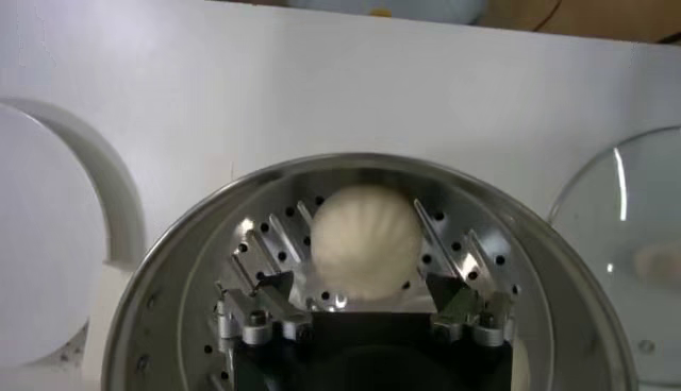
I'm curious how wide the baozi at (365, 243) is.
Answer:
Around 0.072 metres, I'd say.
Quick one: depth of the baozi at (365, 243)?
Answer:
It's roughly 0.207 metres from the lens.
